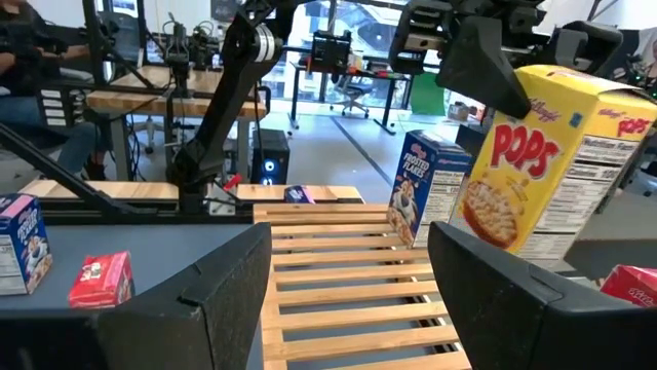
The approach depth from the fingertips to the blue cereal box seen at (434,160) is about 238 millimeters.
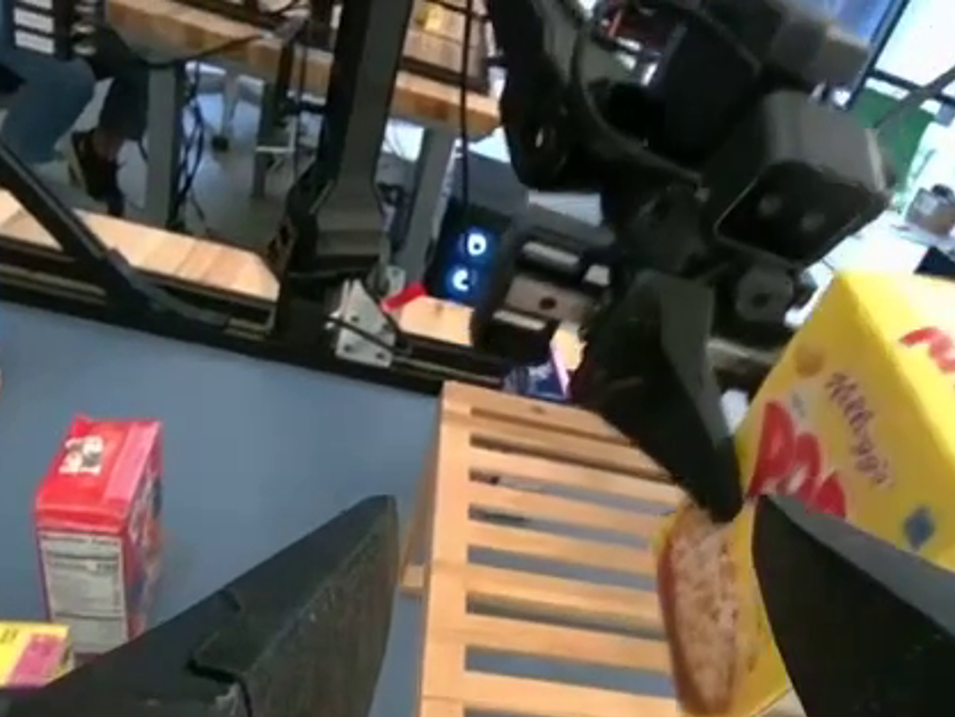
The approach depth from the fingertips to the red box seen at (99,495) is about 221 millimeters.
